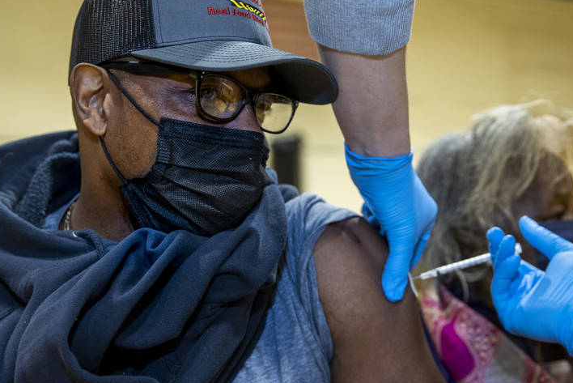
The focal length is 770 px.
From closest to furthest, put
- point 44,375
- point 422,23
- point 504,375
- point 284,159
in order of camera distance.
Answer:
point 44,375, point 504,375, point 284,159, point 422,23

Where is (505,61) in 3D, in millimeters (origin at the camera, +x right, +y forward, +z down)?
(2835, 10048, -1674)

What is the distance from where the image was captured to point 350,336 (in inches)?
42.5

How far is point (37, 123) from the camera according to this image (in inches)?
303

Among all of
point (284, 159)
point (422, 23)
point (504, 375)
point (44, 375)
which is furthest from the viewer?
point (422, 23)

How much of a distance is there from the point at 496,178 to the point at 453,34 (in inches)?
333

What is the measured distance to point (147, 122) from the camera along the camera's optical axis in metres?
1.06

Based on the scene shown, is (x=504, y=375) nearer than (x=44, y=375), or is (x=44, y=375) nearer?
(x=44, y=375)

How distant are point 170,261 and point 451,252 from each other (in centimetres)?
68

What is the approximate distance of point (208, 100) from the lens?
1041 mm

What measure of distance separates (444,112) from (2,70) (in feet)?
15.3

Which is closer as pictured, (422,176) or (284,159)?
(422,176)

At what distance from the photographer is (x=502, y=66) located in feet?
32.9

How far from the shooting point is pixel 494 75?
387 inches

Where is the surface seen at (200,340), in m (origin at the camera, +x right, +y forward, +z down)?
(-0.11, 0.99, 0.19)

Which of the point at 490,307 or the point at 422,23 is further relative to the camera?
the point at 422,23

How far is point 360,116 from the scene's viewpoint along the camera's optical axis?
93 cm

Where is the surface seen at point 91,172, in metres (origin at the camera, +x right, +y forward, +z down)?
(-0.30, 1.18, -0.03)

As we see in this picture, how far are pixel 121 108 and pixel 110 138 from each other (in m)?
0.05

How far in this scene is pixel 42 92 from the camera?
7.72 metres

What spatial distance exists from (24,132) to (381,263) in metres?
7.06

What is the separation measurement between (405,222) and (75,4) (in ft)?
24.4

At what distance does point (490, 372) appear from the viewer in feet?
4.46
